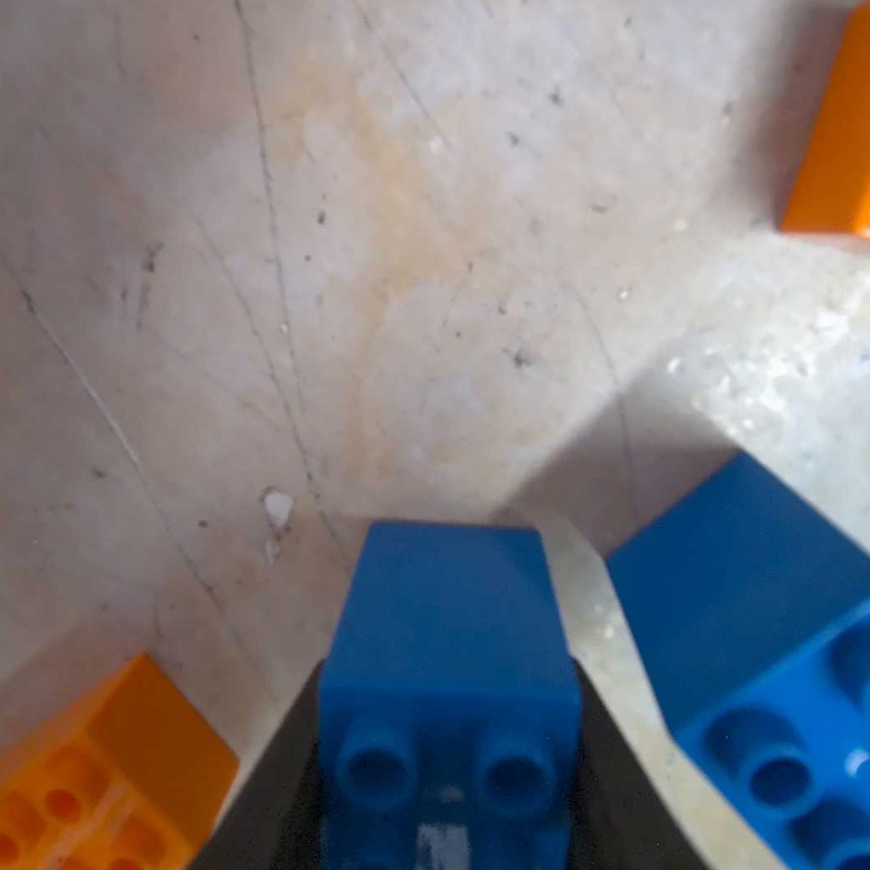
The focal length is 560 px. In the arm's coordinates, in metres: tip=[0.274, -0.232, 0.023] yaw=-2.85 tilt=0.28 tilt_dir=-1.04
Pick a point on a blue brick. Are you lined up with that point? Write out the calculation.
Blue brick: pixel (449, 679)
Spot straight below the gripper: (443, 686)
Offset right in the image ≈ 0.002 m
Offset up in the image ≈ 0.021 m
Image right, in the arm's axes = (cos(yaw), sin(yaw)) = (cos(-2.85), sin(-2.85)) = (-0.958, -0.287)
Image up, in the arm's axes = (-sin(yaw), cos(yaw)) = (0.287, -0.958)
Move = offset right × image right + offset up × image up = 0.002 × (-0.958, -0.287) + 0.021 × (0.287, -0.958) = (0.004, -0.021) m
New position = tip + move = (0.274, -0.232) + (0.004, -0.021) = (0.278, -0.253) m
Length of the move = √(0.004² + (-0.021)²) = 0.021 m
Lined up (within 0.02 m)? 0.021 ≥ 0.02, so no
